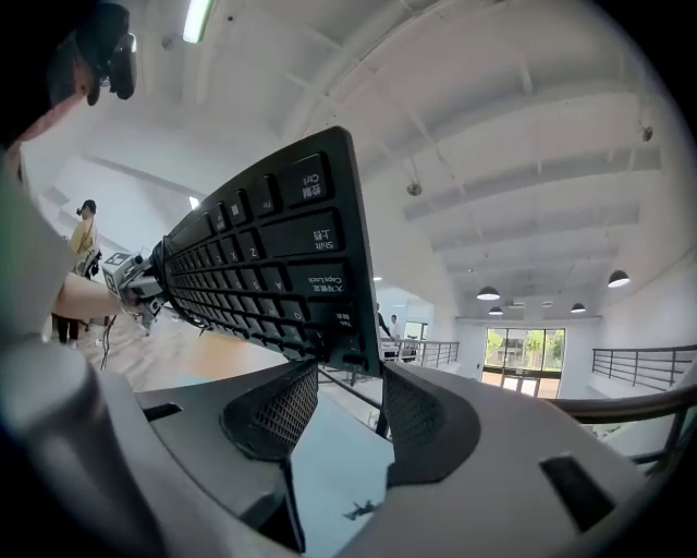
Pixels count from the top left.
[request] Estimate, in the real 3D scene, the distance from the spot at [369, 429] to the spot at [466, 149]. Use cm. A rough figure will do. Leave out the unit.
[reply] 341
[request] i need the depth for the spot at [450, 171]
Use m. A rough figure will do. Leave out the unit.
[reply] 2.18
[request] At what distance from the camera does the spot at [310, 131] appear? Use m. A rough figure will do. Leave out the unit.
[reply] 1.77
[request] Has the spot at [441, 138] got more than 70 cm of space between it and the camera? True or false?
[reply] true
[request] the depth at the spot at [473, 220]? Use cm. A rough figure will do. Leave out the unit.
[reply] 312
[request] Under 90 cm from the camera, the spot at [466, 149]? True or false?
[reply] false
